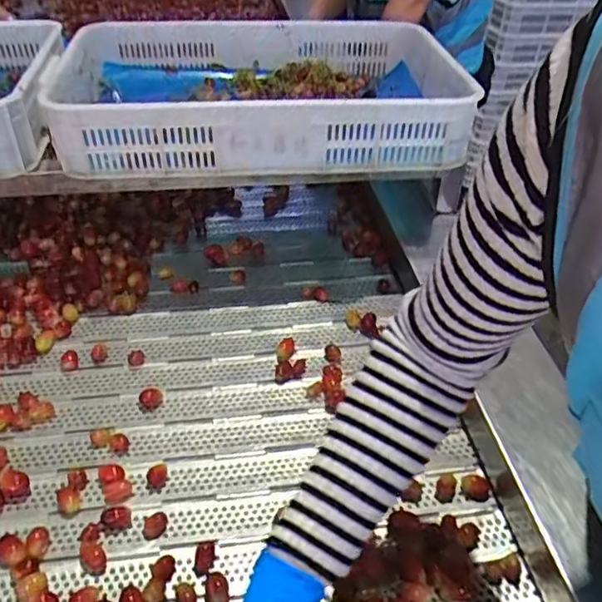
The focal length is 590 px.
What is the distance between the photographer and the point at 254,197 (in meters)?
1.13

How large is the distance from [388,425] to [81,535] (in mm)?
338

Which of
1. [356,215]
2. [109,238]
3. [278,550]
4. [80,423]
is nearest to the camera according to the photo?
[278,550]

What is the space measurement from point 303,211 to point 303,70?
259mm

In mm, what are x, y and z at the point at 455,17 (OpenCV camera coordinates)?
(315, -579, 1196)

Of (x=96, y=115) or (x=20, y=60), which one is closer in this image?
(x=96, y=115)

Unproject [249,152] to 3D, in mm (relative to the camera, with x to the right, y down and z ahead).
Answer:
(-70, -201, 793)

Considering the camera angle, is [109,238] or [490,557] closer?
[490,557]

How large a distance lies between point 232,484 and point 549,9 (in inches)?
87.28

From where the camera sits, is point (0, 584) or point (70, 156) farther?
point (70, 156)

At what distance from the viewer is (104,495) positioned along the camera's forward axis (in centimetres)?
60.8

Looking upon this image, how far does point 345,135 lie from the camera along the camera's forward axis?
802mm

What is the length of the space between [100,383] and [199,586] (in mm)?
300

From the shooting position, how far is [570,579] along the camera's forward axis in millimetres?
511

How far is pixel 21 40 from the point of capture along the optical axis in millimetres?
1055

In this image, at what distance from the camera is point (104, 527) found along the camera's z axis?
582 mm

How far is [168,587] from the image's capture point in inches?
21.56

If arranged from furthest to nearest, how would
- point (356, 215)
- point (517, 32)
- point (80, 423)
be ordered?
point (517, 32) → point (356, 215) → point (80, 423)

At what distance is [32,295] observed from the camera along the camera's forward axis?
2.778 ft

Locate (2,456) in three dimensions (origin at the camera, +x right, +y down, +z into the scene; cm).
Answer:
(-33.2, 17.3, 65.1)

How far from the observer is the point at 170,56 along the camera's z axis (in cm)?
106.1

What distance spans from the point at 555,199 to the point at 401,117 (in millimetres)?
549

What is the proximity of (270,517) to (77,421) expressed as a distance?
26.3cm
